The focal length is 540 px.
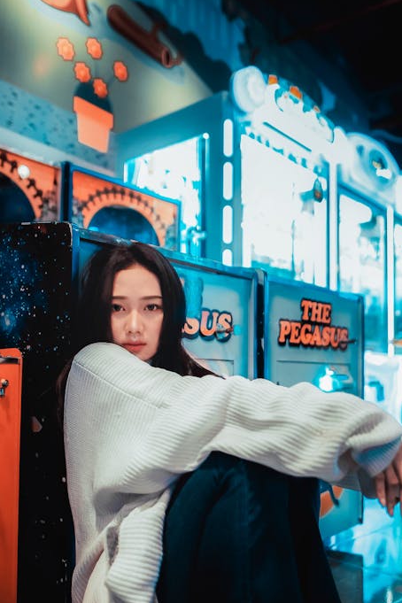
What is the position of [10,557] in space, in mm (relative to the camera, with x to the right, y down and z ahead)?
(-541, 725, 1470)

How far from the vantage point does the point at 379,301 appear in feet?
19.3

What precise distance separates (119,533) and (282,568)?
349mm

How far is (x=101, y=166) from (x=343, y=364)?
1937mm

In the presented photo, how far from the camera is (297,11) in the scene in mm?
5889

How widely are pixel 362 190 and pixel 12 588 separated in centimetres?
481

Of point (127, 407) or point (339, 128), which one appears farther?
point (339, 128)

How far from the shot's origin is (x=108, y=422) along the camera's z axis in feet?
4.19

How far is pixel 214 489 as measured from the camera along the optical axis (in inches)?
43.7

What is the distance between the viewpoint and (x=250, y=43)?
5107mm

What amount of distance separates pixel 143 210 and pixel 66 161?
0.49 meters

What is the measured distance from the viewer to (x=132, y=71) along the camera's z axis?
149 inches

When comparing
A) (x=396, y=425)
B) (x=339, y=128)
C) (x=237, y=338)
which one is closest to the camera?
(x=396, y=425)

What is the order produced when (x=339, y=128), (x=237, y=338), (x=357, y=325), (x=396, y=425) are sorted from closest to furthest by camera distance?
1. (x=396, y=425)
2. (x=237, y=338)
3. (x=357, y=325)
4. (x=339, y=128)

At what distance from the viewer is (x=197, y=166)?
362 cm

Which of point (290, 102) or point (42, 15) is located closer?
point (42, 15)

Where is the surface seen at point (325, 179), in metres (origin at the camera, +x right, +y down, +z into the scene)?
(1.08, -1.05, 4.87)

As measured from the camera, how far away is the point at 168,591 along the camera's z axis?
3.51 ft

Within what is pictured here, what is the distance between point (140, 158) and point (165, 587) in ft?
9.92

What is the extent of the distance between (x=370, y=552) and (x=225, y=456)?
182 centimetres

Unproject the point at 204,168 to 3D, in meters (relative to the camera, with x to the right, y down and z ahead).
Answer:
(0.02, -0.84, 3.57)

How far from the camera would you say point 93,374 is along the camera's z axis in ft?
4.50

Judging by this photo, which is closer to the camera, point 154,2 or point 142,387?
point 142,387
